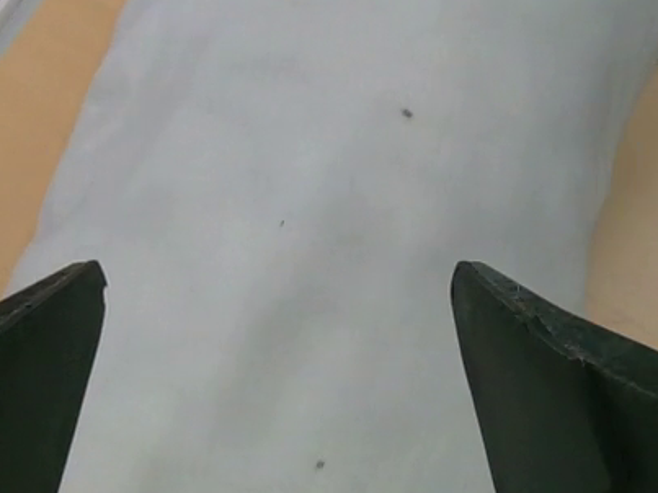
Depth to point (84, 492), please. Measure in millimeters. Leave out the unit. 271
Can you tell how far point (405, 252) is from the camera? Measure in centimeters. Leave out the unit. 28.6
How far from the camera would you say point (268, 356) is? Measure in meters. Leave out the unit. 0.276
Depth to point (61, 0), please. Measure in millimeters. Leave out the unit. 485
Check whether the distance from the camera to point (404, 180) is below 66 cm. yep
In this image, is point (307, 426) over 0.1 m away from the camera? yep
